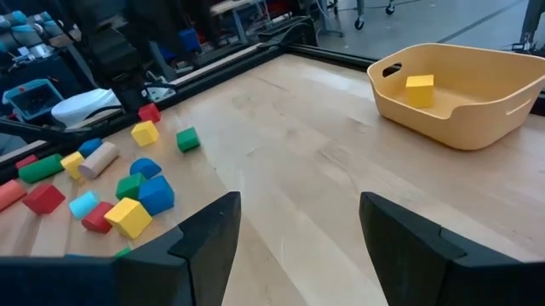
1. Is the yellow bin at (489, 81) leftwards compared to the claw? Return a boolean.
False
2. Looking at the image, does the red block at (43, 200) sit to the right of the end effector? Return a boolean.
False
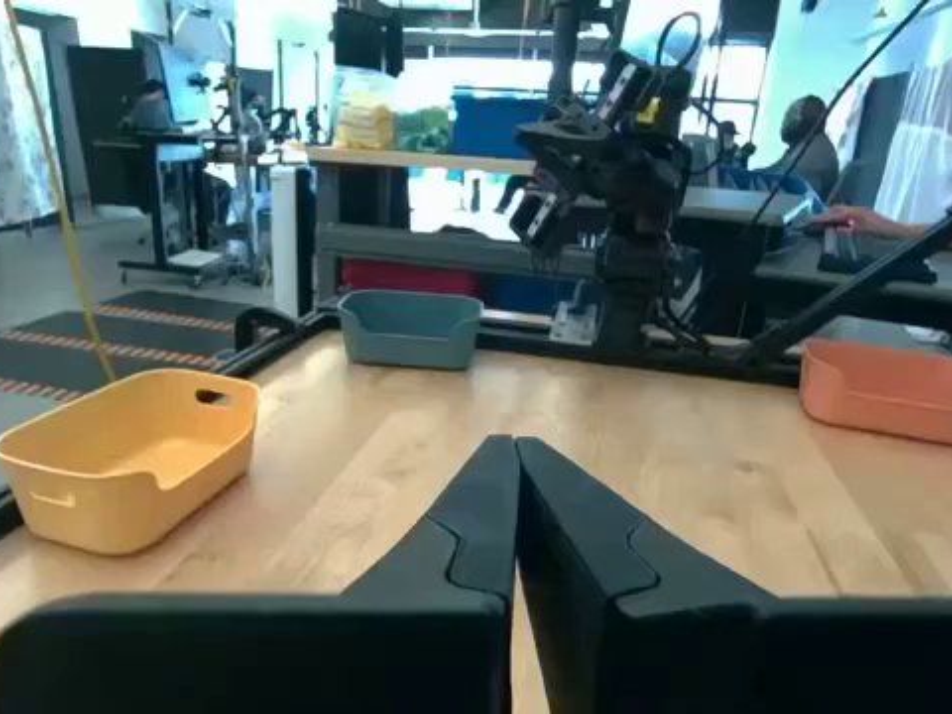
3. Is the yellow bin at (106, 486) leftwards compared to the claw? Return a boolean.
True
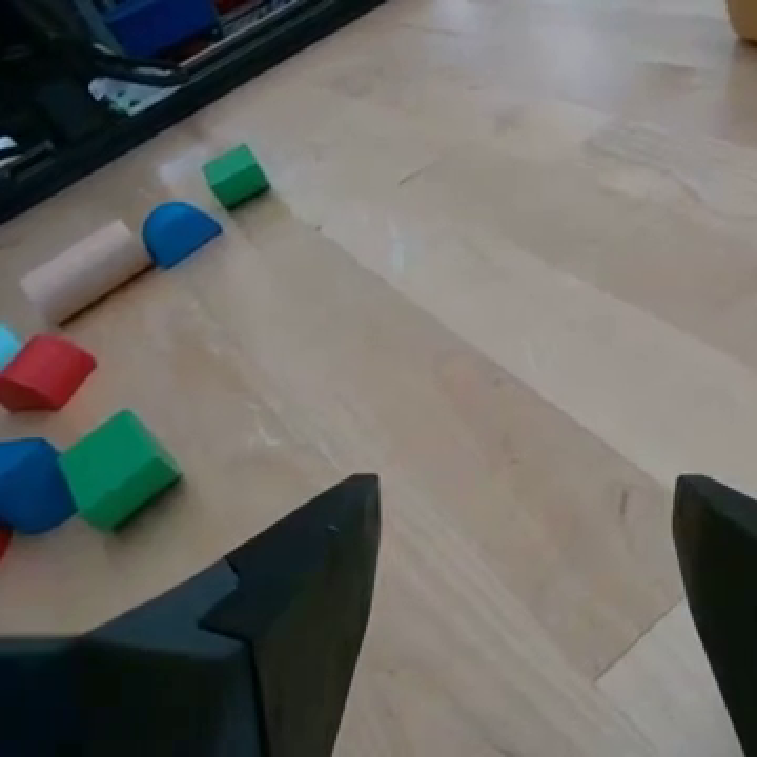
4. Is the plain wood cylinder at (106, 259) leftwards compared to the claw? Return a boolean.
True
